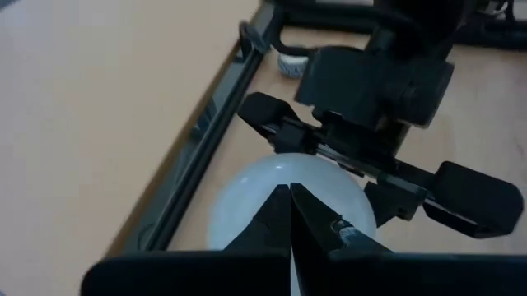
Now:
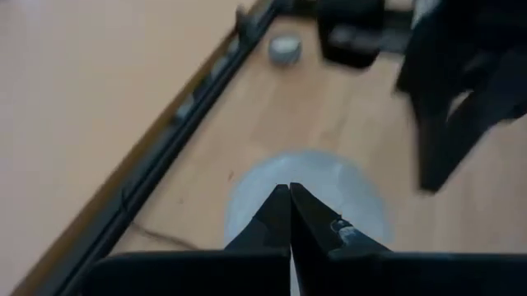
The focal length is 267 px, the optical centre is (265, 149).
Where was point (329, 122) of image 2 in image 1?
hidden
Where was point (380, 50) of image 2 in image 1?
moved
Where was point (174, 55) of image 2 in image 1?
[181, 72]
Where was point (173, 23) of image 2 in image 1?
[174, 37]
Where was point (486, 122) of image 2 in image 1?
moved
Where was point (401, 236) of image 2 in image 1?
[436, 247]
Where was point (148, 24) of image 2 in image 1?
[149, 39]
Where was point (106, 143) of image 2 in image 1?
[126, 171]
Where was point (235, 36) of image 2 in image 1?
[241, 48]
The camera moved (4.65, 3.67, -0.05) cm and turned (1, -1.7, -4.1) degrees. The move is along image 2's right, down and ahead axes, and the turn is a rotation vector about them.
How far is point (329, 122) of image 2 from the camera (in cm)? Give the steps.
Same point in image 1: hidden, so can't triangulate
Depth ≈ 41.8 cm
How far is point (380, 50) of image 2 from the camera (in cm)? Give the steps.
Same point in image 1: it moved, so can't triangulate
Depth ≈ 20.4 cm
